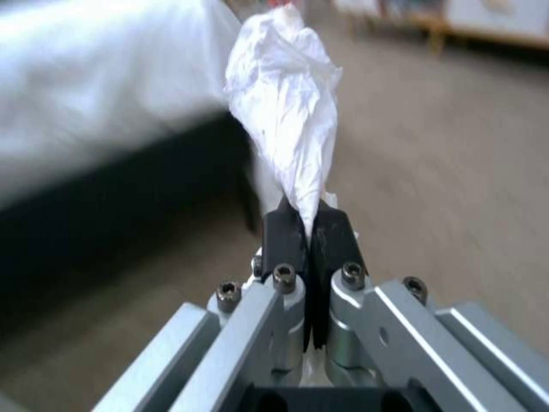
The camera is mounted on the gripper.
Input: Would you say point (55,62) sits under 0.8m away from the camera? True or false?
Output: True.
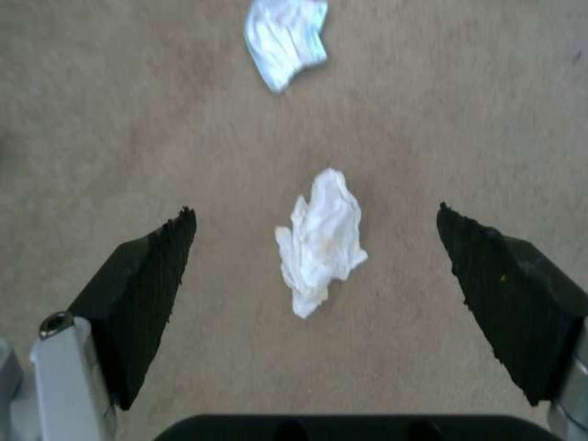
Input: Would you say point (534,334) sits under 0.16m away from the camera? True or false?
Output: True.
